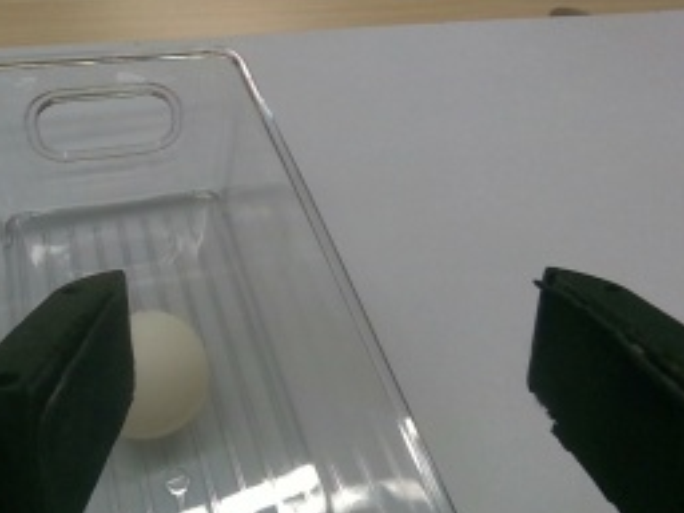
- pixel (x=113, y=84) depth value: 20 centimeters
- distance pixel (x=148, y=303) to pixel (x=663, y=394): 19 centimeters
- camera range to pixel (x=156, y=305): 22 centimeters
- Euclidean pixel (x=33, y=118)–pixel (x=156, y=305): 8 centimeters
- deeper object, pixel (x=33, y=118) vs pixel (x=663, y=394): pixel (x=33, y=118)
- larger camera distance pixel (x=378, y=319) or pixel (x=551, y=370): pixel (x=378, y=319)
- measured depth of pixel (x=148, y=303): 22 centimeters
